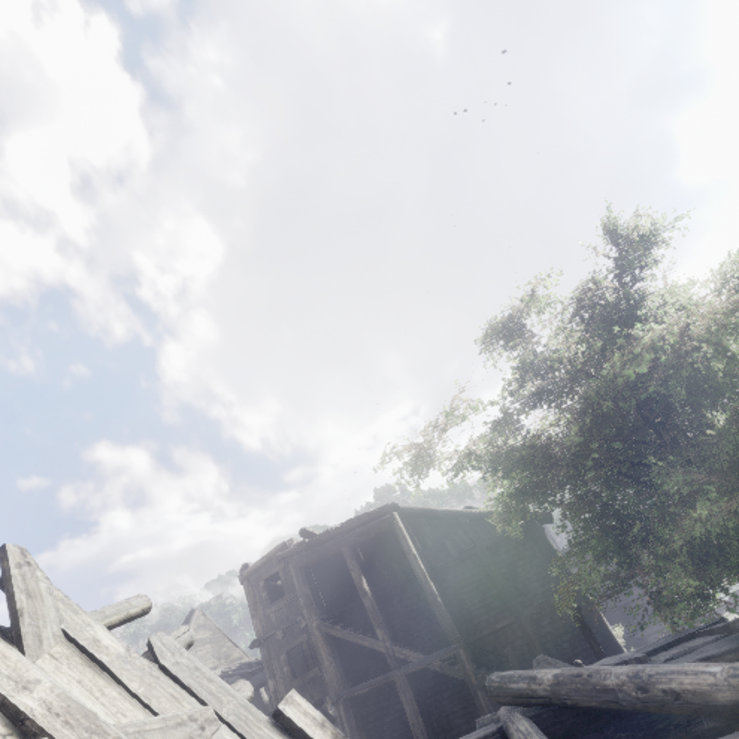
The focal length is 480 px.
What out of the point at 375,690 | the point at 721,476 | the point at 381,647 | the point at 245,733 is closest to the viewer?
the point at 245,733

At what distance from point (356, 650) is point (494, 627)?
5633 mm

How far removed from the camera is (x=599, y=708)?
5.35m

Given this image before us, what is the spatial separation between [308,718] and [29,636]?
2.41m

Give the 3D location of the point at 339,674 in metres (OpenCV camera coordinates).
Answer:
(-1.15, 11.64, 16.87)

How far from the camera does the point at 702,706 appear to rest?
442cm

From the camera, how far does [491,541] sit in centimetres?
1972

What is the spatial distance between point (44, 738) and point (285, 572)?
1718cm

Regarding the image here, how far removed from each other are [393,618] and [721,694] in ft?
54.4

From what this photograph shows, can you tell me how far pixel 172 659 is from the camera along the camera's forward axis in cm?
391

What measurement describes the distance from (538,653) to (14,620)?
1892 cm

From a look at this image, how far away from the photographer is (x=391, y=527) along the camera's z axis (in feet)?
61.2

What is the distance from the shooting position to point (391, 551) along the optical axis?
795 inches

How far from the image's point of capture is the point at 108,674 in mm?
3444

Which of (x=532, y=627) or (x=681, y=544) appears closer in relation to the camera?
(x=681, y=544)

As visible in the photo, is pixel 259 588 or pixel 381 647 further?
pixel 259 588

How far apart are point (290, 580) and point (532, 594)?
962cm

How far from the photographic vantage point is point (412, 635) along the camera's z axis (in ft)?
54.8

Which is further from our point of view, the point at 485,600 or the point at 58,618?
the point at 485,600

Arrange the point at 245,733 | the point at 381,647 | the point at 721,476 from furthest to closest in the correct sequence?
the point at 381,647 > the point at 721,476 > the point at 245,733

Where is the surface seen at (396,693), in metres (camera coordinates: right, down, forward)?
(1.01, 12.81, 17.55)

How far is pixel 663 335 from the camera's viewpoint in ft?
24.2

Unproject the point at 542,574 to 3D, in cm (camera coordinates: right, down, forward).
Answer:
(687, 843, 1889)
